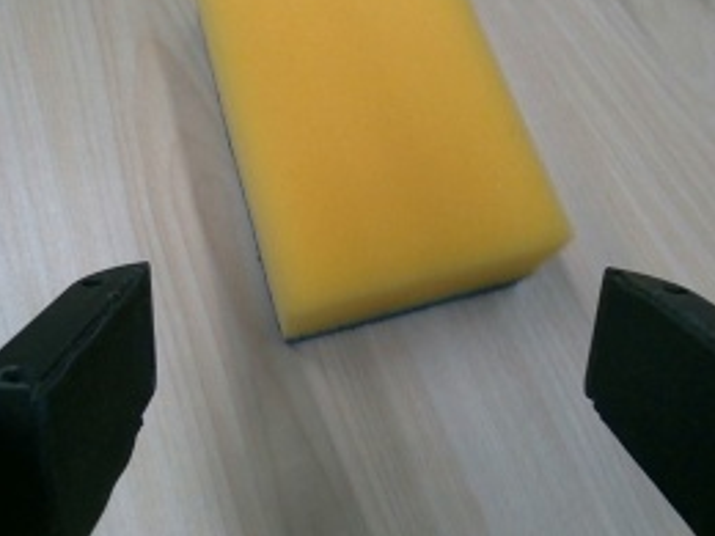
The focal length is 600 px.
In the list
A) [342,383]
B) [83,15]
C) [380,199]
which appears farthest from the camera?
[83,15]

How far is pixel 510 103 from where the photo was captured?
150mm

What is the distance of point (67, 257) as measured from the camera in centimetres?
15.8

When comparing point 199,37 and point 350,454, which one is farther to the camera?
point 199,37

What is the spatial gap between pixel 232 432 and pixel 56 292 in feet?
0.20

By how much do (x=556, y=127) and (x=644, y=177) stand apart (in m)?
0.03

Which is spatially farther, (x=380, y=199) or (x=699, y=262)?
(x=699, y=262)

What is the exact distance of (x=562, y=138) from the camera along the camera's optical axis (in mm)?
188

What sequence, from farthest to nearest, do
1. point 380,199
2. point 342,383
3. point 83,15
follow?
1. point 83,15
2. point 342,383
3. point 380,199

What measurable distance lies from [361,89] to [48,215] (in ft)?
0.31

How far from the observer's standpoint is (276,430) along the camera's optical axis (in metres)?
0.15

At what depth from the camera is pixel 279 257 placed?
0.13 metres

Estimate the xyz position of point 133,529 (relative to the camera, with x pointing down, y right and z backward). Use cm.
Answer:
(6.3, -5.4, -14.1)

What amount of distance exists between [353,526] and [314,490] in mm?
13

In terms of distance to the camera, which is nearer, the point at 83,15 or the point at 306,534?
the point at 306,534

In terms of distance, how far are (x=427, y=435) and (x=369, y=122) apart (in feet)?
0.27

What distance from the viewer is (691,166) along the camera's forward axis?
0.624ft

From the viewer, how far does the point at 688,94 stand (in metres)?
0.20

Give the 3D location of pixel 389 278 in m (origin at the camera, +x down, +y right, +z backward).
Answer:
(0.002, 0.007, -0.133)

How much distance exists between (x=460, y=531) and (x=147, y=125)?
140 mm

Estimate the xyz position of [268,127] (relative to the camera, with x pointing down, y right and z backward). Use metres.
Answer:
(-0.033, -0.021, -0.139)

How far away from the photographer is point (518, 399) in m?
0.16

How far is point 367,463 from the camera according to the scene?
0.15 meters
